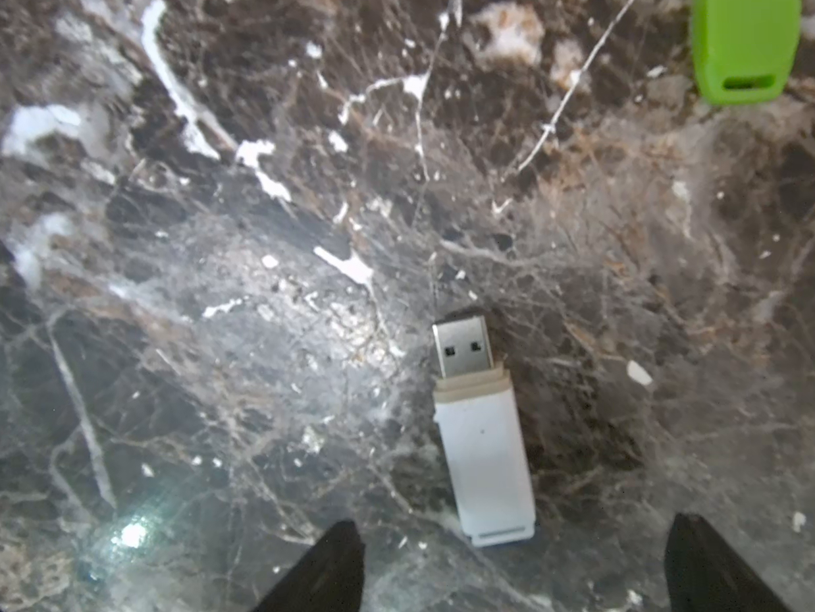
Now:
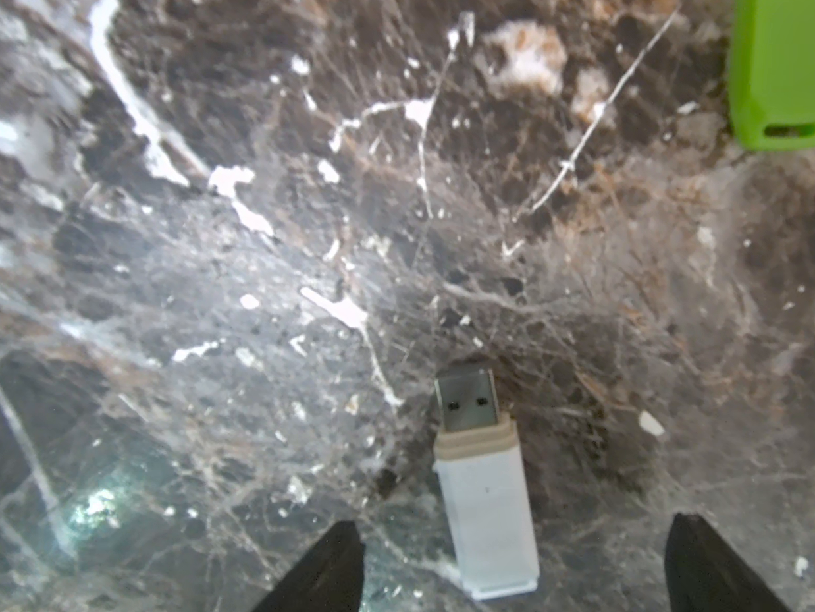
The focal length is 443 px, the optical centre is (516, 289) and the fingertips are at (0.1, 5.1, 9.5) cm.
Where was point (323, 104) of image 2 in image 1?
[333, 83]
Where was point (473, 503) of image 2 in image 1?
[470, 445]
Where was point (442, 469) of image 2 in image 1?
[442, 417]
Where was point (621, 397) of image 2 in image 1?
[609, 347]
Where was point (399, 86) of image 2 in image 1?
[398, 64]
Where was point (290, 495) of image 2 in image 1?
[304, 445]
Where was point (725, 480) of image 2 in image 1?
[715, 430]
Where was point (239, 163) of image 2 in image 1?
[262, 137]
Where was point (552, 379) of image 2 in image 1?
[543, 330]
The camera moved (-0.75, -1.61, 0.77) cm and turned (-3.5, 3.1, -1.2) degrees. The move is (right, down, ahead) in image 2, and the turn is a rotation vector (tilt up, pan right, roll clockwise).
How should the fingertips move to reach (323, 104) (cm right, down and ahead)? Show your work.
Same point in image 1: (333, 83)
Lens distortion: small
Without the rotation = (333, 83) rotated by (3.5, -3.1, 1.2) degrees = (303, 39)
Shift in y = 39 - 104 = -65 px
Pixels from centre = 39 - 289 = -250 px
Depth = (focal length · move down - pixels from centre · move ahead) / shift = (443 · (-1.61) - (-250) · 0.77) / (-65) = (-713.23 - (-192.5)) / (-65) = -520.73 / (-65) = 8.0 cm
Right of the camera ≈ -3.5 cm
Down from the camera ≈ -3.1 cm
Offset = (right, down, depth) - fingertips = (-3.5, -3.1, 8.0) - (0.1, 5.1, 9.5) = (-3.6, -8.2, -1.5) cm
Between the fingers? no
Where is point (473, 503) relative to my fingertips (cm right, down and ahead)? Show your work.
Same point in image 1: (470, 445)
Lens distortion: small
Without the rotation = (470, 445) rotated by (3.5, -3.1, 1.2) degrees = (444, 415)
Shift in y = 415 - 503 = -88 px
Pixels from centre = 415 - 289 = 126 px
Depth = (focal length · move down - pixels from centre · move ahead) / shift = (443 · (-1.61) - 126 · 0.77) / (-88) = (-713.23 - 97.02) / (-88) = -810.25 / (-88) = 9.2 cm
Right of the camera ≈ -0.9 cm
Down from the camera ≈ 4.2 cm
Offset = (right, down, depth) - fingertips = (-0.9, 4.2, 9.2) - (0.1, 5.1, 9.5) = (-1.0, -0.9, -0.3) cm
Between the fingers? yes
